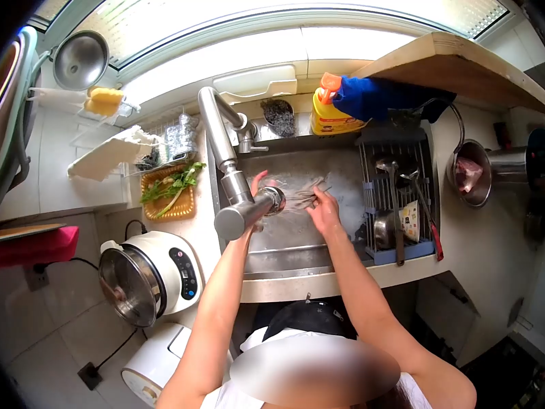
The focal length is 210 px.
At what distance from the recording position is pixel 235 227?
0.17m

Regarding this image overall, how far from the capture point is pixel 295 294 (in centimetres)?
54.2

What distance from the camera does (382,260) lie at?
52.7 centimetres

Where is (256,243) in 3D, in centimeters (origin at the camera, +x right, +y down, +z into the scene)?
(-6.0, 14.5, 78.5)

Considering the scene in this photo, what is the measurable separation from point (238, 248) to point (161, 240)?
277 millimetres

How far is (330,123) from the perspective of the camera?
1.332 ft

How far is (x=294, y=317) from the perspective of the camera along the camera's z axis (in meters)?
0.47

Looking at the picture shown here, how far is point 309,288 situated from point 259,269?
0.26 metres

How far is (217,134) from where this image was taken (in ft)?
0.75

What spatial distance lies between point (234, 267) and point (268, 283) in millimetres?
190

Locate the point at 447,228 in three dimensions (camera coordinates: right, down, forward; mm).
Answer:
(553, 69, 489)

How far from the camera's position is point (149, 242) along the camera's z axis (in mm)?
537

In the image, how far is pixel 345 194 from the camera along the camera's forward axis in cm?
72.6

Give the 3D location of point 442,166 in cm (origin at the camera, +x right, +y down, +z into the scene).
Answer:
(51.5, -12.5, 47.9)

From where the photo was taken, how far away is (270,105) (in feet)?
1.55
